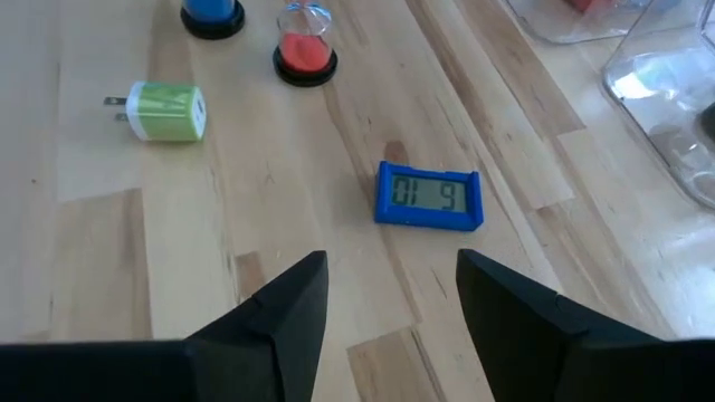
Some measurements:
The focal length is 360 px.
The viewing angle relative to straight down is 27°.
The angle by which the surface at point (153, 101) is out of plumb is 81°.
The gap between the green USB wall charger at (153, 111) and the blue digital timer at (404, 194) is 107 millimeters.
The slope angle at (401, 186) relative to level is 2°.
